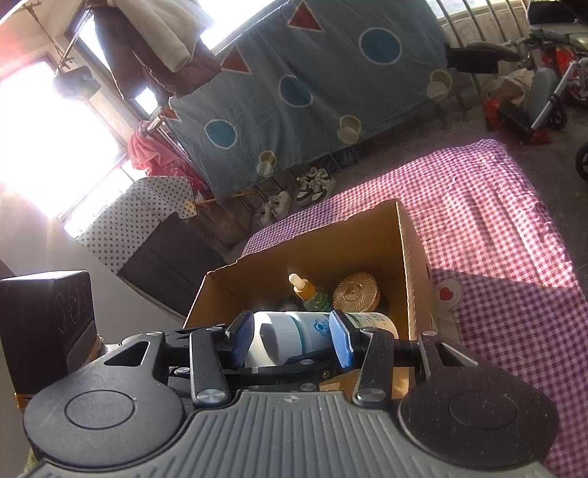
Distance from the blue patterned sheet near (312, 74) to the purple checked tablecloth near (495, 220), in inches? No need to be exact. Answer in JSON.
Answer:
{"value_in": 48}
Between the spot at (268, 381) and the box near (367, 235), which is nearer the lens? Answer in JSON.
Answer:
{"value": "spot at (268, 381)"}
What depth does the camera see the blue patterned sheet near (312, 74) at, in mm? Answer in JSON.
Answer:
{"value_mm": 1155}
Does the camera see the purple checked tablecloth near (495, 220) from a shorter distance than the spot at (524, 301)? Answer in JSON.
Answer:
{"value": false}
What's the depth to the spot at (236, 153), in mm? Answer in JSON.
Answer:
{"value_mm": 1569}
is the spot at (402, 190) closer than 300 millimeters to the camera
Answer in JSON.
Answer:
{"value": false}
